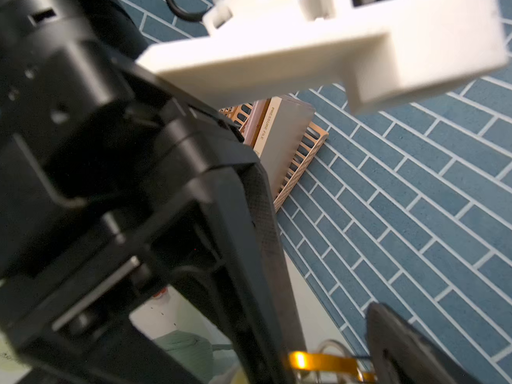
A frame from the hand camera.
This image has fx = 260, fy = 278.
1. Find the gripper displacement, left-right and up-down in the camera view, that aligns it with the orange carabiner @ (322, 363). In centimetres, please.
3.0 to the right, then 1.1 down
